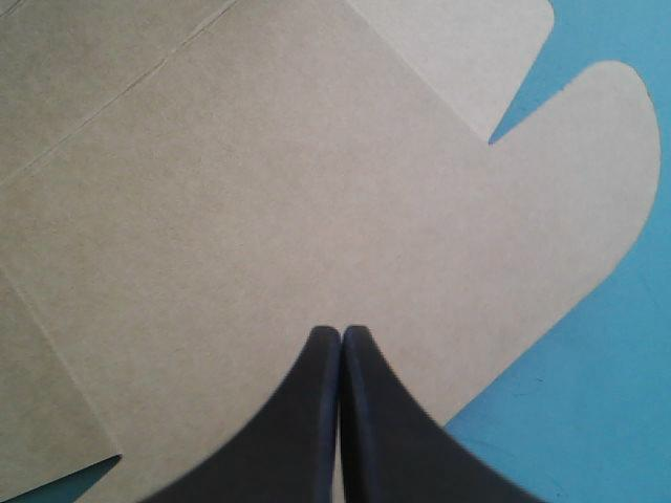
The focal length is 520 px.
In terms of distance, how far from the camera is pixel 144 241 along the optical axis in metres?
0.33

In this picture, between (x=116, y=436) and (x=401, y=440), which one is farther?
(x=116, y=436)

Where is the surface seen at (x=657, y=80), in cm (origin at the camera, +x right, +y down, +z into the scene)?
(27.3, -12.4, 44.2)

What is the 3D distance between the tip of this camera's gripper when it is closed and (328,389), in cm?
3.2

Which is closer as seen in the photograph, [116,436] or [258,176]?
[116,436]

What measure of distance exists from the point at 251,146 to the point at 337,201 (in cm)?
6.9

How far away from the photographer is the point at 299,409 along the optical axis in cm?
8.3

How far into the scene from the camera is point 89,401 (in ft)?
0.99

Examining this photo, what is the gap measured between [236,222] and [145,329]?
8.5cm

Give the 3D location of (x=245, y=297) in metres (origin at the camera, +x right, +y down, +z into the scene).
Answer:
(-0.055, 0.044, 0.323)

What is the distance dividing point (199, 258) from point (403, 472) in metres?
0.28

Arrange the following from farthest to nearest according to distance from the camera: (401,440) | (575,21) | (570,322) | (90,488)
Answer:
1. (575,21)
2. (570,322)
3. (90,488)
4. (401,440)

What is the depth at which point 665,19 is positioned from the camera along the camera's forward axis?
18.64 inches

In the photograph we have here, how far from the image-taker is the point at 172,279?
323mm

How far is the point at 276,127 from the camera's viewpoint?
0.35m

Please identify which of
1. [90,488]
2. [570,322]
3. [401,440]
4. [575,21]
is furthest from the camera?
[575,21]

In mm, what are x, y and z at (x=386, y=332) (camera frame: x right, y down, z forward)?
(32, 66, 323)

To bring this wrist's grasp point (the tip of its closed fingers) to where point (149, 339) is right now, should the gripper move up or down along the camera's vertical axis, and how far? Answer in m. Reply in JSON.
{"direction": "down", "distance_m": 0.035}

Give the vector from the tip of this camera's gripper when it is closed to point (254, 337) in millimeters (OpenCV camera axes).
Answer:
(-50, 36, 194)

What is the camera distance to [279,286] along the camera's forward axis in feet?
1.07

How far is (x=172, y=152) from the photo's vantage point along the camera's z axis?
1.128 feet

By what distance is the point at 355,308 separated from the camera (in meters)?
0.33

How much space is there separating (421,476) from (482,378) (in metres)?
0.28

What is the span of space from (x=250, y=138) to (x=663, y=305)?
0.993 ft

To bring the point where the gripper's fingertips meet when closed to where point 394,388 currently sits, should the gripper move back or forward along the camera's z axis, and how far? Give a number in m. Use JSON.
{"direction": "back", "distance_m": 0.031}

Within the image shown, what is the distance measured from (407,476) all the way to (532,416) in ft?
0.96
